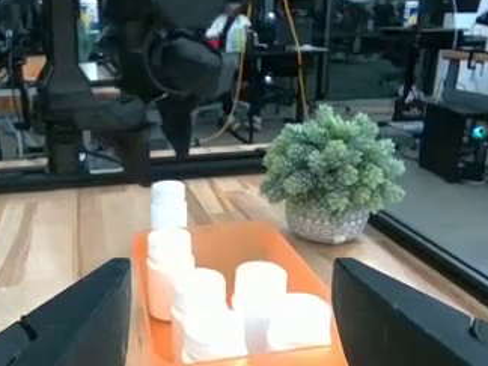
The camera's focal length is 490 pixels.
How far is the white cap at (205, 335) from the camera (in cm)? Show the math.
True size ~ 3.8 cm
Edges: (182, 339), (242, 330)
Size in pixels = sqrt((242 - 182)**2 + (339 - 330)**2) = 61 px
Depth = focal length * true size / size in pixels = 490 * 3.8 / 61 = 30.5 cm
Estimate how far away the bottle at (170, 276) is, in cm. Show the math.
True size ~ 7.7 cm
Edges: (170, 229), (170, 320)
Size in pixels = 320 - 229 = 91 px
Depth = focal length * true size / size in pixels = 490 * 7.7 / 91 = 41.5 cm
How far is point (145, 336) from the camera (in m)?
0.406
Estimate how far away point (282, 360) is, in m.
0.286
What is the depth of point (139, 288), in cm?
46.9
